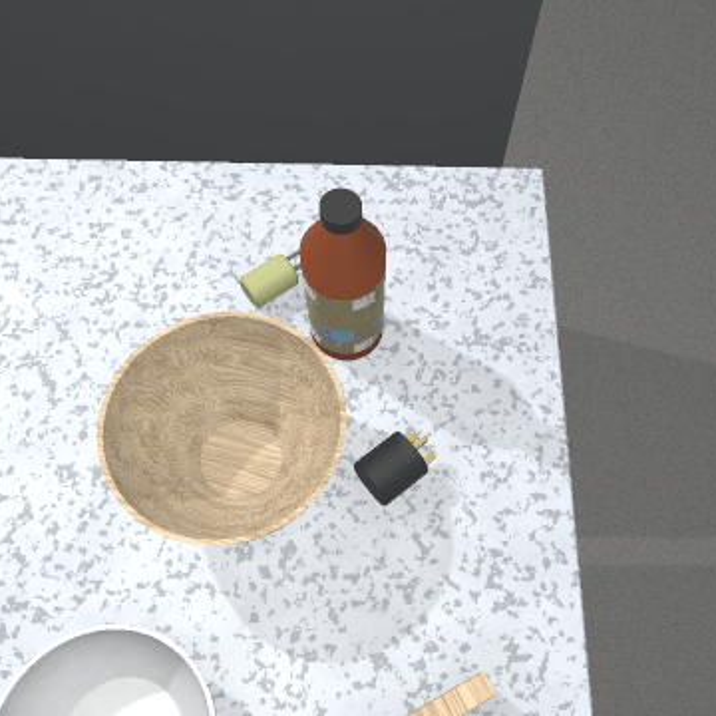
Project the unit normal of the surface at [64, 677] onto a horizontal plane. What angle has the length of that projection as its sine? 54°
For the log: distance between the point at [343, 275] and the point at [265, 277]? 14.6 cm
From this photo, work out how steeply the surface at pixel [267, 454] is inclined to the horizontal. 0°
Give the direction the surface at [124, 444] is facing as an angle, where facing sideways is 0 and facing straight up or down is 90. 24°
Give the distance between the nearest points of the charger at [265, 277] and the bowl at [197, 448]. 7.2 cm
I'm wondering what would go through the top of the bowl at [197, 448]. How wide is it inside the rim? 17.1 cm
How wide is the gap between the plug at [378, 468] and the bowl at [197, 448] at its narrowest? 3.0 cm
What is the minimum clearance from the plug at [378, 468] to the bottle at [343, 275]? 8.2 cm
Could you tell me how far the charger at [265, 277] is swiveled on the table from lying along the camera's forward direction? 55°
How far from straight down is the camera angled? 24°
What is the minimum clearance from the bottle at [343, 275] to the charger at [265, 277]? 2.7 cm
